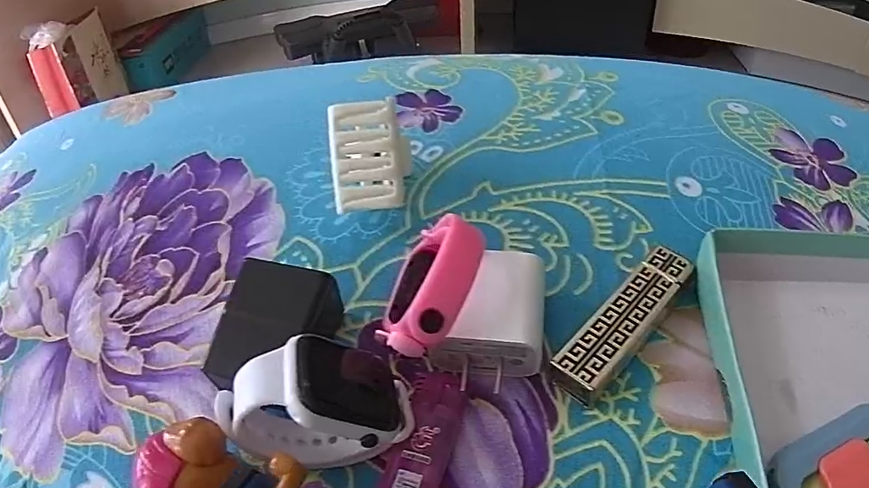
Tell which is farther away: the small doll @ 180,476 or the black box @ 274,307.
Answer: The black box
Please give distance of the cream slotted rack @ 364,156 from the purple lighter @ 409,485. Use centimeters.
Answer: Approximately 14.2 cm
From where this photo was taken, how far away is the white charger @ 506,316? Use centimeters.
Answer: Approximately 18.7 cm
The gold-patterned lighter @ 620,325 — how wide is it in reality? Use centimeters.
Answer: Approximately 2.2 cm
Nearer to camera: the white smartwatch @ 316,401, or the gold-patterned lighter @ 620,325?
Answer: The white smartwatch
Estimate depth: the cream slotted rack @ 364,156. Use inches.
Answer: Approximately 8.6 in
